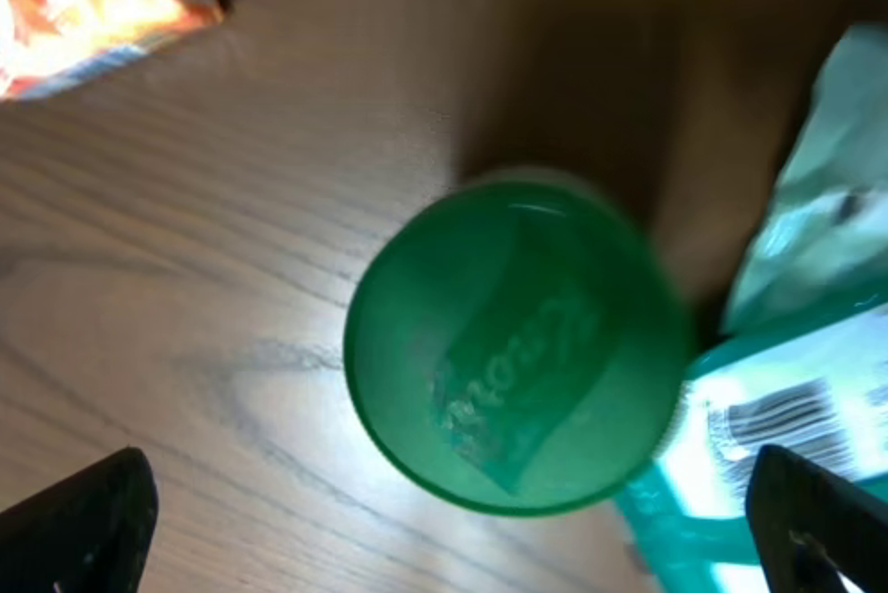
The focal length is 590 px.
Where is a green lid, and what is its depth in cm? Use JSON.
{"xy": [519, 354], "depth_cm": 11.0}
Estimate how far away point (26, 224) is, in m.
0.218
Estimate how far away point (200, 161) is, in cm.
20.0
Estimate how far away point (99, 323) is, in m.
0.223
